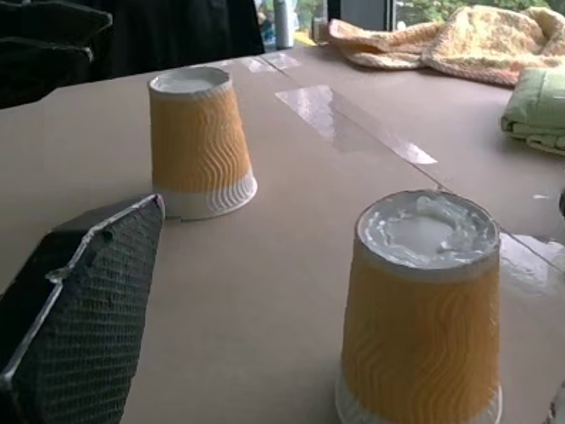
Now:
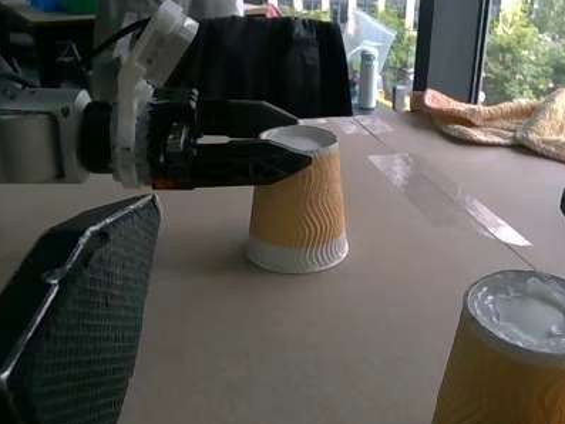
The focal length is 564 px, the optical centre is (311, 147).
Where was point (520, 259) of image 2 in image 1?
[426, 177]
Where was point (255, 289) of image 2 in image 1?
[161, 241]
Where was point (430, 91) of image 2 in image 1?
[335, 22]
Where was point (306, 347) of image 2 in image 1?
[215, 293]
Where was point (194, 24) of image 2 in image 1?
moved
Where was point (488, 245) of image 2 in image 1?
[395, 167]
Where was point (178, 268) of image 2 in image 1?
hidden
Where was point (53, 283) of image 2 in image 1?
on the gripper
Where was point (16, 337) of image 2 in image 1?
on the gripper
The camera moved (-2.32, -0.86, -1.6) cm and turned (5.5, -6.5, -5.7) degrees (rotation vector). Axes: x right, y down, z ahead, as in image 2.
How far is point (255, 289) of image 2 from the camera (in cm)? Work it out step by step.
Same point in image 1: (161, 241)
Lens distortion: small
Without the rotation = (161, 241) rotated by (-5.5, 6.5, 5.7) degrees = (214, 282)
Disparity in x = 214 - 255 = -41 px
Pixels from centre = 214 - 311 = -97 px
Depth = (focal length · move right - pixels from centre · move ahead) / disparity = (564 · (-2.32) - (-97) · (-1.6)) / (-41) = (-1308.48 - 155.2) / (-41) = -1463.68 / (-41) = 35.7 cm
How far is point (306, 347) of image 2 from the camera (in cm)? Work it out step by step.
Same point in image 1: (215, 293)
Lens distortion: small
Without the rotation = (215, 293) rotated by (-5.5, 6.5, 5.7) degrees = (261, 342)
Disparity in x = 261 - 306 = -45 px
Pixels from centre = 261 - 311 = -50 px
Depth = (focal length · move right - pixels from centre · move ahead) / disparity = (564 · (-2.32) - (-50) · (-1.6)) / (-45) = (-1308.48 - 80) / (-45) = -1388.48 / (-45) = 30.9 cm
